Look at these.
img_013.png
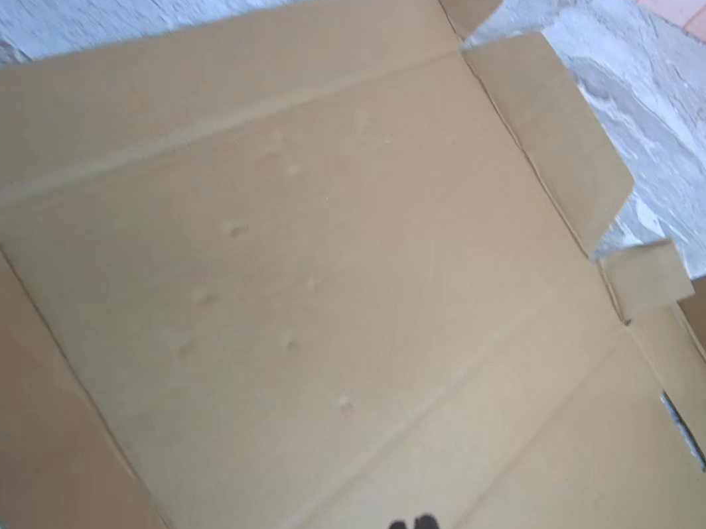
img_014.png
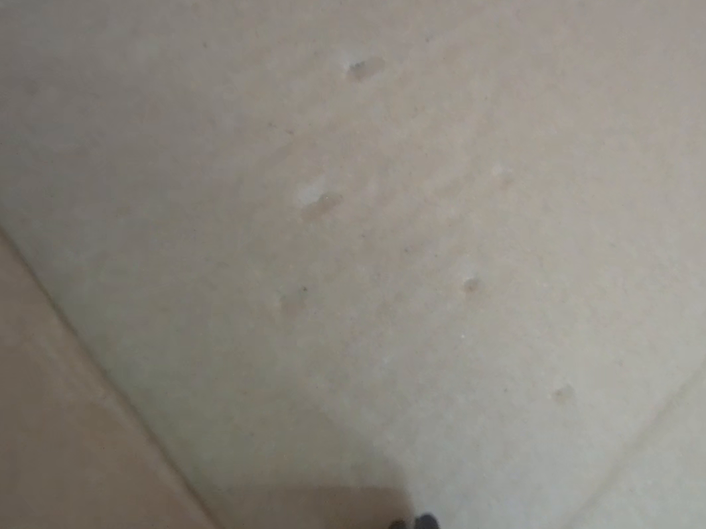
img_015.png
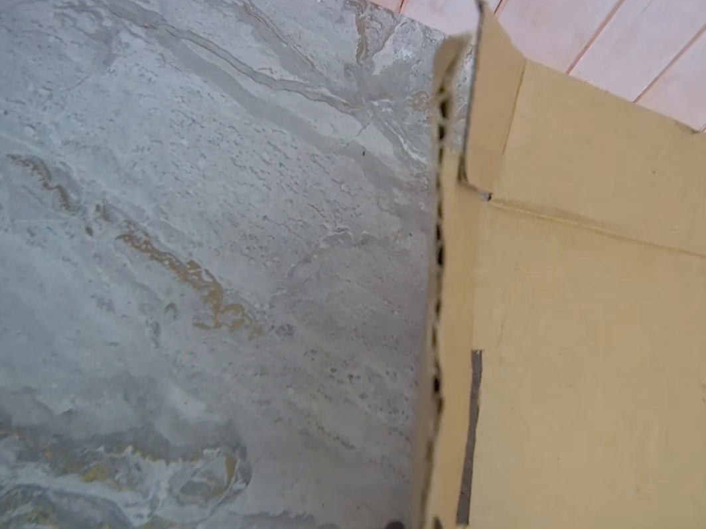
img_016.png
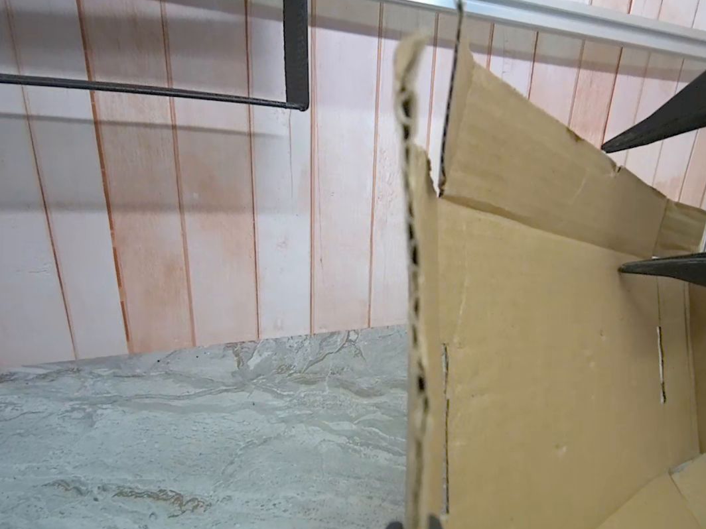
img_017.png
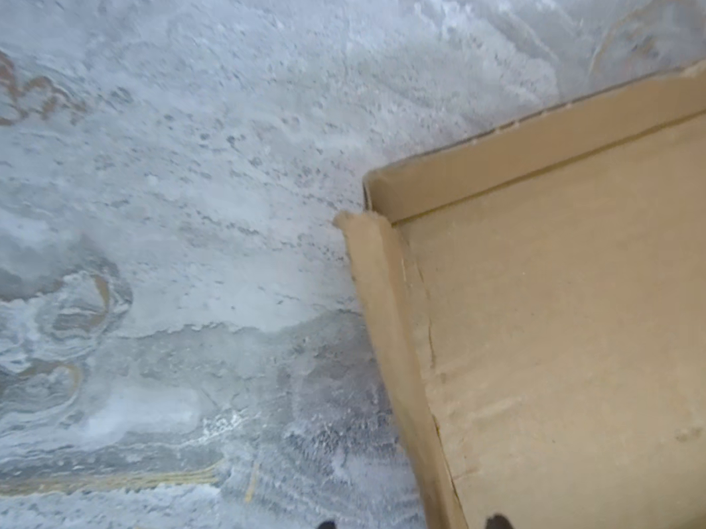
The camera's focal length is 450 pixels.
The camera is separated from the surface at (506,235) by 15 centimetres.
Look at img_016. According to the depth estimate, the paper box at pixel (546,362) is 18 centimetres from the camera.
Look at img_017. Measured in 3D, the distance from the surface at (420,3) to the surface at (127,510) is 18 centimetres.
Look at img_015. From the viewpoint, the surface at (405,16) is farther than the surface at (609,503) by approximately 15 centimetres.
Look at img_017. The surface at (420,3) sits 16 centimetres from the camera.
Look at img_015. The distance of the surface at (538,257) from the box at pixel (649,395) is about 8 centimetres.
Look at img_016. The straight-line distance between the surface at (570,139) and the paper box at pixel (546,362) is 9 centimetres.
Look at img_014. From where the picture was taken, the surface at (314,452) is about 10 centimetres away.
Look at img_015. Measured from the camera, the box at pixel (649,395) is 18 centimetres away.
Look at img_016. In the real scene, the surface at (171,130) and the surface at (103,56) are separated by 8 centimetres, point to point.
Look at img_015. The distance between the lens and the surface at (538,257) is 17 centimetres.
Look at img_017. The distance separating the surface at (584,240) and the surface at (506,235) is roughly 3 centimetres.
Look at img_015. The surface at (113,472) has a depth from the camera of 17 centimetres.
